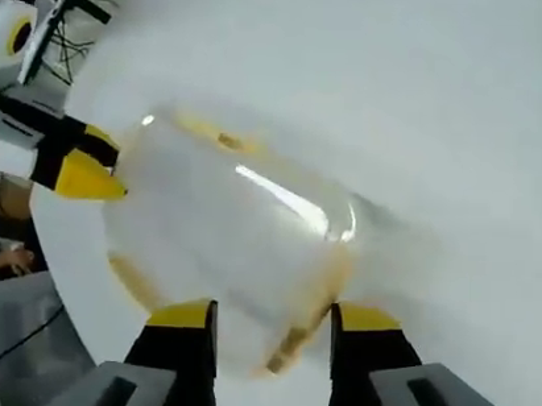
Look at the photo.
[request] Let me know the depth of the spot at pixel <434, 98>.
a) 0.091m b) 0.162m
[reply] b) 0.162m
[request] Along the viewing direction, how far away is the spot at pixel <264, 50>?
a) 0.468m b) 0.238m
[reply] b) 0.238m
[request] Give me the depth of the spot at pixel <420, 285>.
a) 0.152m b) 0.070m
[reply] a) 0.152m
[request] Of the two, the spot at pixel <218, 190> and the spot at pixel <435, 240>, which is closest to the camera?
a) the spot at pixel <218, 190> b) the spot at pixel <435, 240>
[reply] b) the spot at pixel <435, 240>
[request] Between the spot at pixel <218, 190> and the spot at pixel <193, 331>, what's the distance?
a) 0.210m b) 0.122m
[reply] b) 0.122m
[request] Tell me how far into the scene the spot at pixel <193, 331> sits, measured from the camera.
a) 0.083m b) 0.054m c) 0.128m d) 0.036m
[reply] a) 0.083m
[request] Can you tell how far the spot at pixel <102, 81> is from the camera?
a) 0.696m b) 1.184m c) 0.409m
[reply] c) 0.409m
